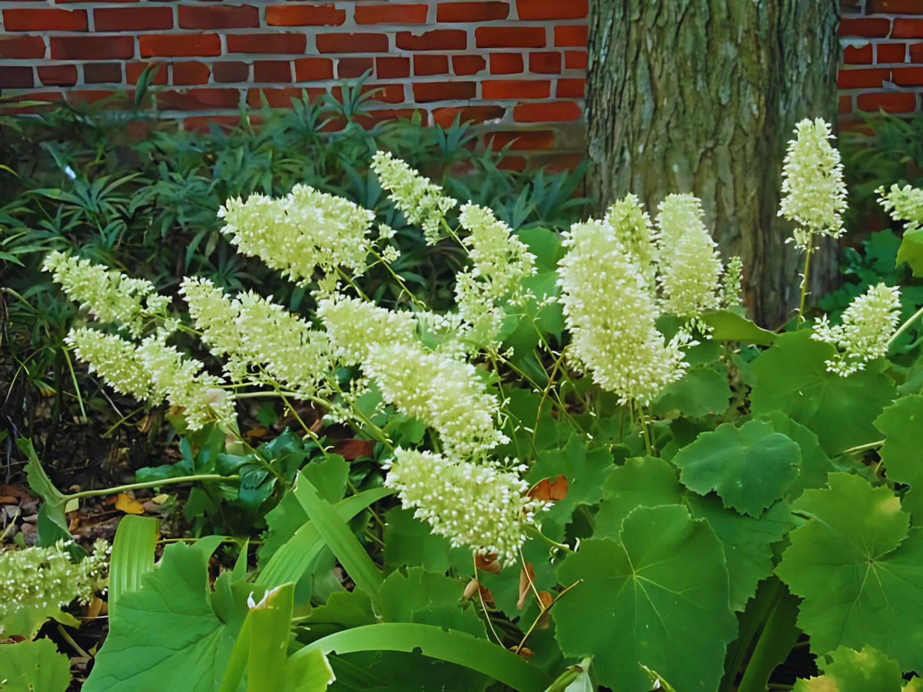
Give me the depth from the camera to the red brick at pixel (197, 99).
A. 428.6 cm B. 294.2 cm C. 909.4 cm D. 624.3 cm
B
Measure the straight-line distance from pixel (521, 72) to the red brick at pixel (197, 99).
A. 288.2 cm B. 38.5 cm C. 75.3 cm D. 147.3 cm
C
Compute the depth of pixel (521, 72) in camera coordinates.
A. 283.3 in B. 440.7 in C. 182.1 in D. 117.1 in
D
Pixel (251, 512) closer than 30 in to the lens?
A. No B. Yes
A
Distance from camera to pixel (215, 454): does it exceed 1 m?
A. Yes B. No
A
